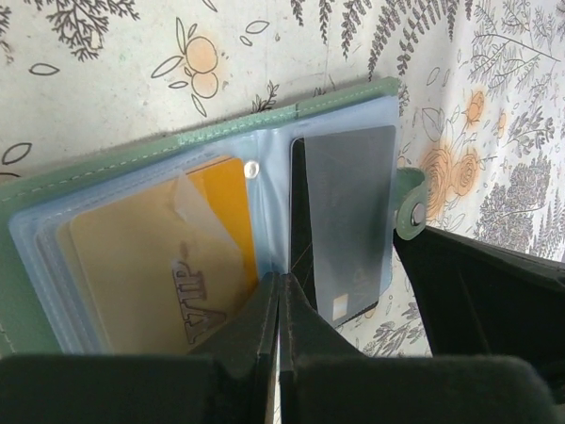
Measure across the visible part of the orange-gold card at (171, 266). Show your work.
Real size ≈ 5.2 cm
Edge pixels: (91, 299), (252, 235)
Apparent size = √((252 − 91)² + (299 − 235)²) = 173 px
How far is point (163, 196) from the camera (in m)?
0.106
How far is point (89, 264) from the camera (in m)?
0.096
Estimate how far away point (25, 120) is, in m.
0.089
